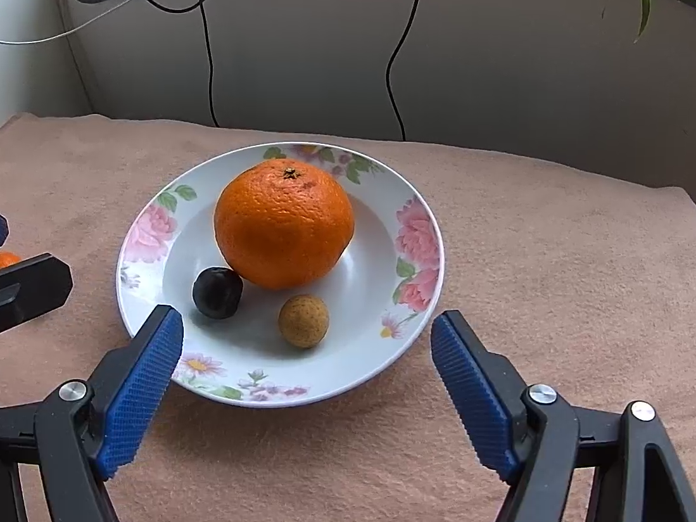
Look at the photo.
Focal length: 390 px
The dark round fruit @ column 218, row 292 is roughly 0.026 m across.
Between the small tan fruit @ column 303, row 321 and the flowered white plate, the greater distance from the camera belongs to the flowered white plate.
By my estimate, the pink cloth is 0.191 m from the camera.
